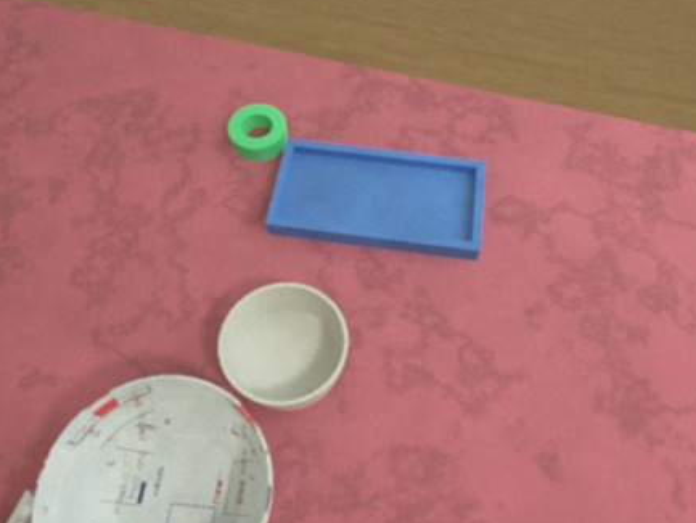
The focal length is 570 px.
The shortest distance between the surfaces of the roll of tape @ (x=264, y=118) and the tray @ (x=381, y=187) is 6 mm.
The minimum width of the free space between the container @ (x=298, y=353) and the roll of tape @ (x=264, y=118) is 164 mm.
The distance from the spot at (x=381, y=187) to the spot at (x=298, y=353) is 183 mm.
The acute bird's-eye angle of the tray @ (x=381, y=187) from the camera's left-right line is 9 deg.
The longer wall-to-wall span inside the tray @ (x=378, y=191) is 179 mm.
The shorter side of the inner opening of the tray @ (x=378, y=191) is 83 mm.
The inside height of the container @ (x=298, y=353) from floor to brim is 37 mm.
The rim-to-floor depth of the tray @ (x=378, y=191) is 11 mm.
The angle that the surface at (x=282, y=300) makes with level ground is 81 deg.
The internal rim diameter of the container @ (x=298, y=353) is 95 mm.
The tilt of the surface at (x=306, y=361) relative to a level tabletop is 0 deg.
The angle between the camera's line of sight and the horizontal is 62 deg.
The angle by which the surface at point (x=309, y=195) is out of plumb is 90 deg.
